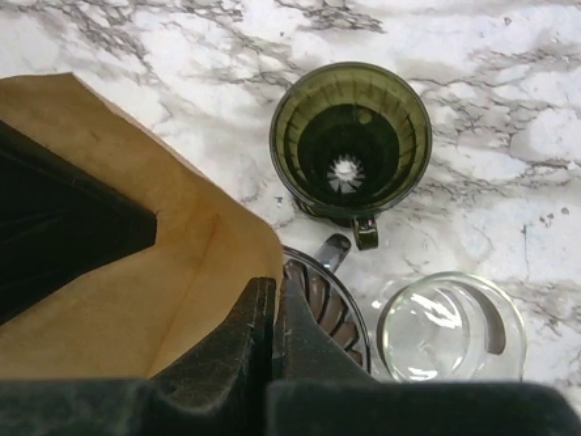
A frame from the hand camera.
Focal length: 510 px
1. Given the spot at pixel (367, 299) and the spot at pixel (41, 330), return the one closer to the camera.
The spot at pixel (41, 330).
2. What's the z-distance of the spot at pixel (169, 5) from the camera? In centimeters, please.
45.6 centimetres.
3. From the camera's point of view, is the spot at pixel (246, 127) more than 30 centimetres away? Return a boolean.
True
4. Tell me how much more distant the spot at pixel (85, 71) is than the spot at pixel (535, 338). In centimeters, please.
6.7 centimetres.
